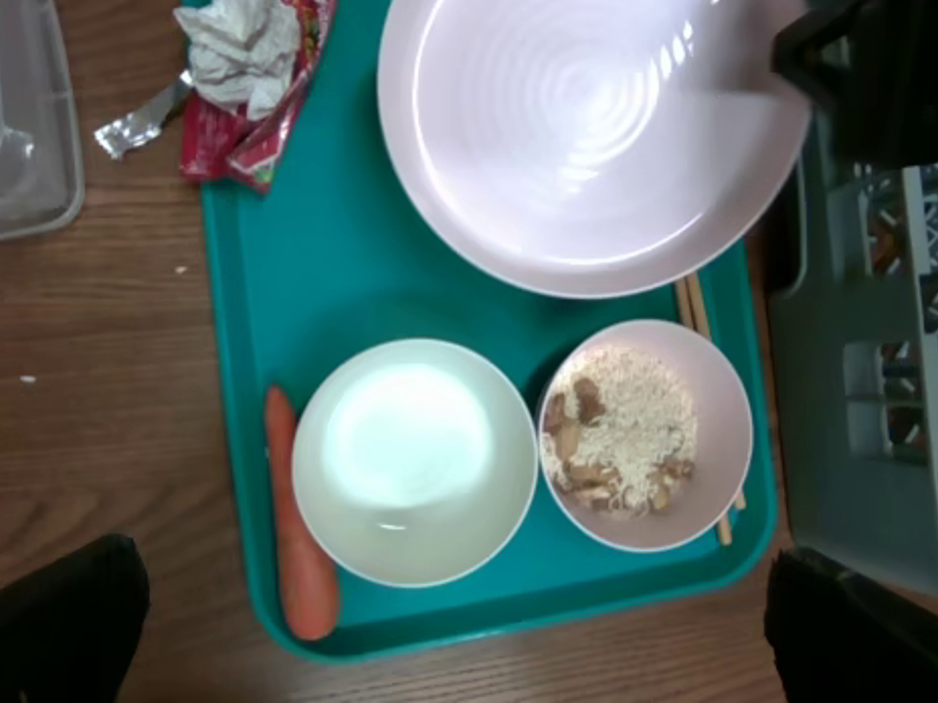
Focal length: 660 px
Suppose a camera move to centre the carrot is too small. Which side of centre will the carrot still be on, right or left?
left
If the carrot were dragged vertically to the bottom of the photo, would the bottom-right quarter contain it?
no
